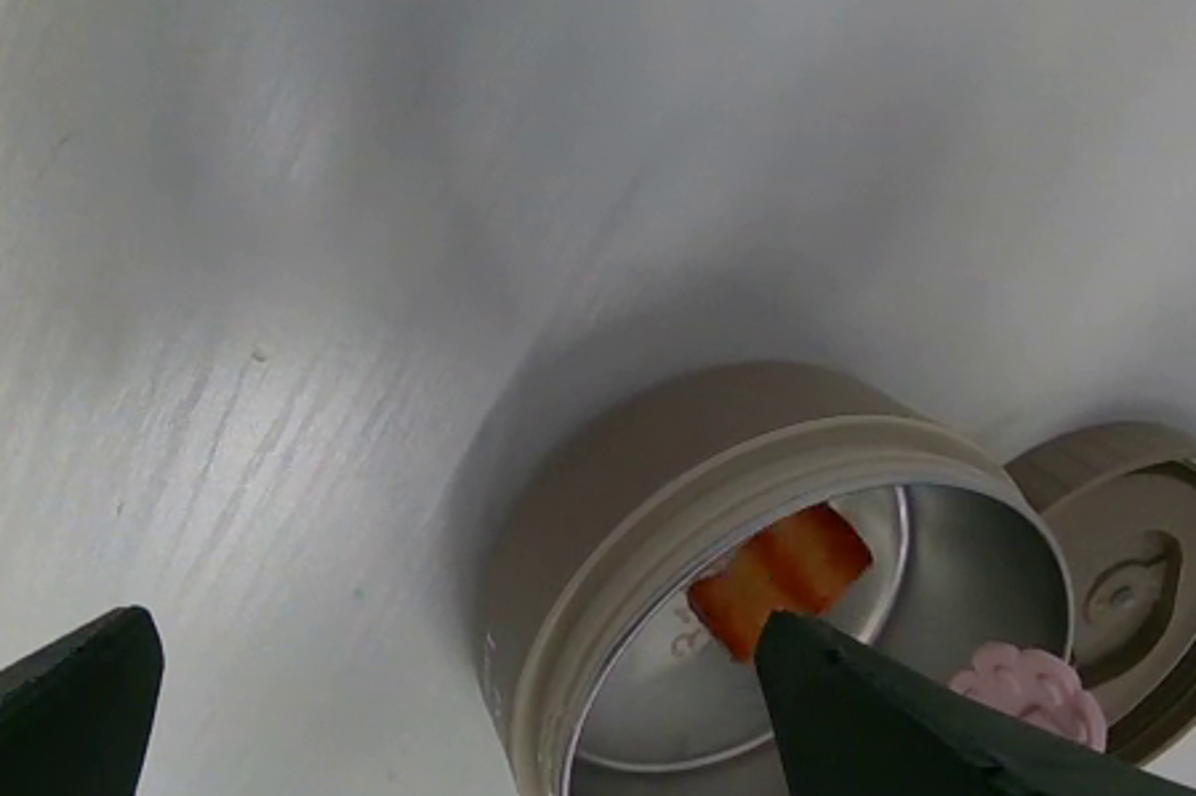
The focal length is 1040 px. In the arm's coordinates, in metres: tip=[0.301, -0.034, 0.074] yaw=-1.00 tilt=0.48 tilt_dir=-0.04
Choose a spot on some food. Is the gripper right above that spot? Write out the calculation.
Food: at (797, 568)
Going straight down, the gripper lands at: (375, 459)
Gap right in the picture ≈ 0.083 m
Gap up in the picture ≈ -0.023 m
Picture right, in the arm's axes = (cos(yaw), sin(yaw)) = (cos(-1.00), sin(-1.00)) = (0.540, -0.841)
Picture up, in the arm's axes = (-sin(yaw), cos(yaw)) = (0.841, 0.540)
Move = gap right * picture right + gap up * picture up = 0.083 * (0.540, -0.841) + (-0.023) * (0.841, 0.540) = (0.025, -0.082) m
Goal = tip + move = (0.301, -0.034) + (0.025, -0.082) = (0.326, -0.116) m
Distance to move = sqrt(0.025^2 + (-0.082)^2) = 0.086 m
Lined up (within 0.02 m)? 0.086 >= 0.02, so no
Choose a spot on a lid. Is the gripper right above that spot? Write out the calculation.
Lid: at (1170, 528)
Going straight down, the gripper lands at: (375, 459)
Gap right in the picture ≈ 0.210 m
Gap up in the picture ≈ -0.042 m
Picture right, in the arm's axes = (cos(yaw), sin(yaw)) = (cos(-1.00), sin(-1.00)) = (0.540, -0.841)
Picture up, in the arm's axes = (-sin(yaw), cos(yaw)) = (0.841, 0.540)
Move = gap right * picture right + gap up * picture up = 0.210 * (0.540, -0.841) + (-0.042) * (0.841, 0.540) = (0.078, -0.199) m
Goal = tip + move = (0.301, -0.034) + (0.078, -0.199) = (0.379, -0.233) m
Distance to move = sqrt(0.078^2 + (-0.199)^2) = 0.214 m
Lined up (within 0.02 m)? 0.214 >= 0.02, so no
